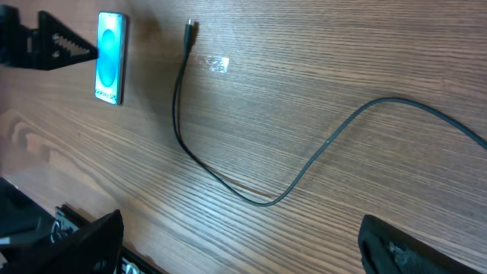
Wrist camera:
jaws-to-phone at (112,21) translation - left by 20.7 centimetres, up by 7.6 centimetres, forward by 35.6 centimetres
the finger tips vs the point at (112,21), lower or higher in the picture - lower
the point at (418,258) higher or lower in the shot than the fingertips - lower
